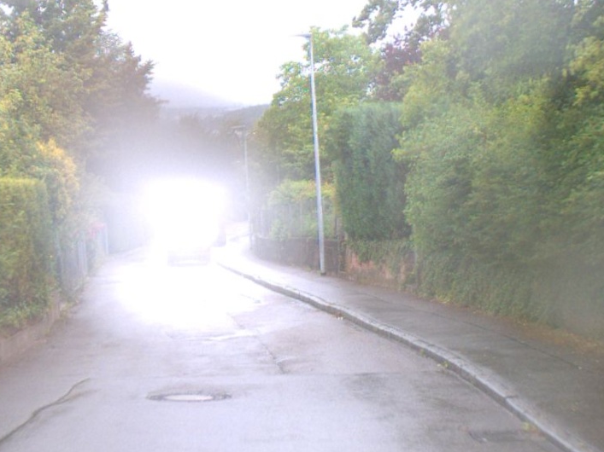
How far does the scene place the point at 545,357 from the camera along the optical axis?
13.9m

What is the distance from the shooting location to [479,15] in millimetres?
13608

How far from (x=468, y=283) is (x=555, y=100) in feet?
20.0

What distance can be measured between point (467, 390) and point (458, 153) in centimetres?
735

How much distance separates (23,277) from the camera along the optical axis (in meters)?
17.6

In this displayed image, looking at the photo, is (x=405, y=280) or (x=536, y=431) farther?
(x=405, y=280)

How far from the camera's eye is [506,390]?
11758 millimetres

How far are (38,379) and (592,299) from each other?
19.9ft

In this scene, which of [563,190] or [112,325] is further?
[112,325]

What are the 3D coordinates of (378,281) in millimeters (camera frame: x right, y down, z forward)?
(1644, 1130, 29469)

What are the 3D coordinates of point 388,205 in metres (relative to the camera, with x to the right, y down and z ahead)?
(1.70, -0.37, 27.17)

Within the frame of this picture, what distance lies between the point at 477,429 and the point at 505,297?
8787mm

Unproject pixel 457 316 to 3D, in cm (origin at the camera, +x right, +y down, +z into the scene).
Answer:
(226, 126, 2000)

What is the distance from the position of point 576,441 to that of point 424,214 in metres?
13.7

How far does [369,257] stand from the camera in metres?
30.1

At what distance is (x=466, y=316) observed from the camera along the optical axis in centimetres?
1972

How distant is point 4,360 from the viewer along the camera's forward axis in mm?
16335

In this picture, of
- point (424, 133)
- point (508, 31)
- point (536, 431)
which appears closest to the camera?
point (536, 431)

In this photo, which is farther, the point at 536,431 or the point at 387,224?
the point at 387,224

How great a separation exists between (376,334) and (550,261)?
3479 millimetres

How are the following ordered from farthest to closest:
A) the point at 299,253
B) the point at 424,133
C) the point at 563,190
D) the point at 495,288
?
the point at 299,253 → the point at 424,133 → the point at 495,288 → the point at 563,190

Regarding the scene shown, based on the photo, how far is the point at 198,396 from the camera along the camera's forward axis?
12.8 meters

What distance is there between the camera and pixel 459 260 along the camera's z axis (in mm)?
22774
